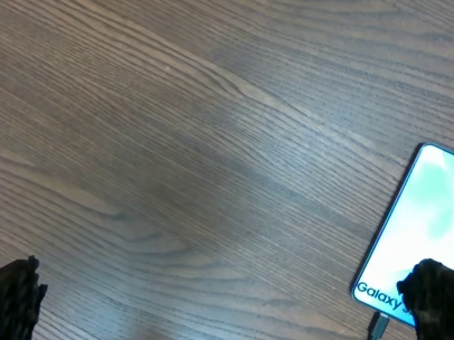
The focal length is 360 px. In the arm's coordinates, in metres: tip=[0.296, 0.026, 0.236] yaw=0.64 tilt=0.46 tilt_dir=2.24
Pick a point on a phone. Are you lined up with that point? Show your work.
Phone: pixel (448, 187)
Going straight down, the gripper lands at: (215, 190)
Gap right in the image ≈ 0.211 m
Gap up in the image ≈ 0.005 m
Image right, in the arm's axes = (cos(yaw), sin(yaw)) = (cos(0.64), sin(0.64)) = (0.802, 0.597)
Image up, in the arm's axes = (-sin(yaw), cos(yaw)) = (-0.597, 0.802)
Move = gap right × image right + gap up × image up = 0.211 × (0.802, 0.597) + 0.005 × (-0.597, 0.802) = (0.166, 0.130) m
New position = tip + move = (0.296, 0.026) + (0.166, 0.130) = (0.462, 0.156) m
Distance to move = √(0.166² + 0.130²) = 0.211 m
Lined up (within 0.02 m)? 0.211 ≥ 0.02, so no
